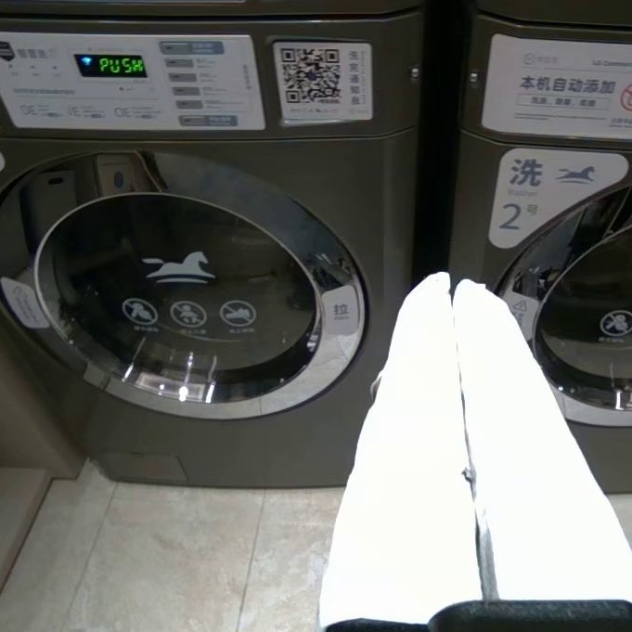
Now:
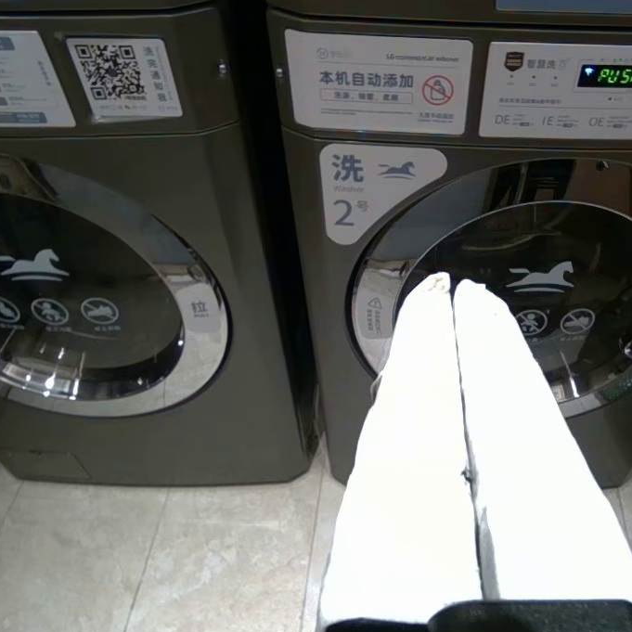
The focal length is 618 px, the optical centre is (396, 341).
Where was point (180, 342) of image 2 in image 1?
[311, 345]
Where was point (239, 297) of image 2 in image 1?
[379, 300]
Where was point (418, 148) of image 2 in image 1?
[602, 153]
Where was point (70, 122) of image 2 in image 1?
[260, 125]
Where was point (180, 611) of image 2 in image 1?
[289, 613]
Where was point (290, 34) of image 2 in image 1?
[498, 40]
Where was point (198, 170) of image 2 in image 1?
[372, 173]
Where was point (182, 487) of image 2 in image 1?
[278, 489]
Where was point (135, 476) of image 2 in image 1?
[234, 478]
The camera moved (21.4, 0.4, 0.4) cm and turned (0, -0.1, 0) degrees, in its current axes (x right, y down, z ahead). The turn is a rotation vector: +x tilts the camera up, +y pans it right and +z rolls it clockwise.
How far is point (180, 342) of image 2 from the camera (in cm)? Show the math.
Same point in image 1: (311, 345)
Lens distortion: small
Without the rotation = (311, 345) rotated by (0, 0.1, 0) degrees = (312, 345)
Parallax in x = 312 − 180 = 132 px
Pixels from centre = 312 − 396 = -84 px
Depth = (focal length × move right − pixels from centre × move ahead) / parallax = (618 × 21.4 − (-84) × 0.4) / 132 = (13225.2 − (-33.6)) / 132 = 13258.8 / 132 = 100.4 cm
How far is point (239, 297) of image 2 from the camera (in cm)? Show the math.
Same point in image 1: (379, 300)
Lens distortion: small
Without the rotation = (379, 300) rotated by (0, 0.1, 0) degrees = (380, 300)
Parallax in x = 380 − 239 = 141 px
Pixels from centre = 380 − 396 = -16 px
Depth = (focal length × move right − pixels from centre × move ahead) / parallax = (618 × 21.4 − (-16) × 0.4) / 141 = (13225.2 − (-6.4)) / 141 = 13231.6 / 141 = 93.8 cm
